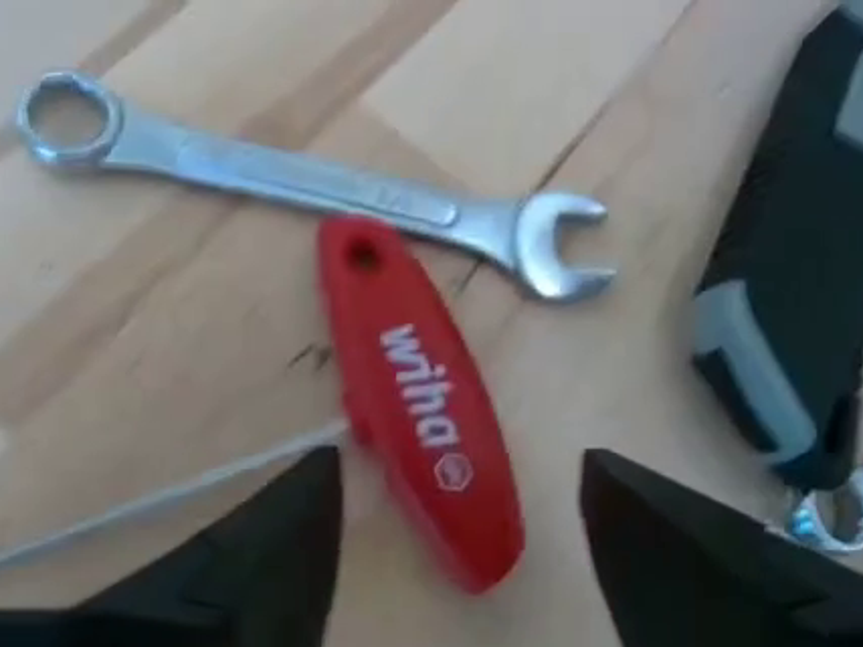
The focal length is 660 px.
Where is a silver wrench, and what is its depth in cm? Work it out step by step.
Location: (294, 172)
Edges: (17, 115), (560, 246)
Size in pixels = sqrt((560 - 17)^2 + (246 - 115)^2) = 559 px
True size: about 11.8 cm
Depth = focal length * true size / size in pixels = 660 * 11.8 / 559 = 13.9 cm
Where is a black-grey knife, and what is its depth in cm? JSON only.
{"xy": [799, 261], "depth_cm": 13.2}
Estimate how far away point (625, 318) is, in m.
0.15
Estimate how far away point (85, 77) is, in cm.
13.7
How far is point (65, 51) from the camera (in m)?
0.14
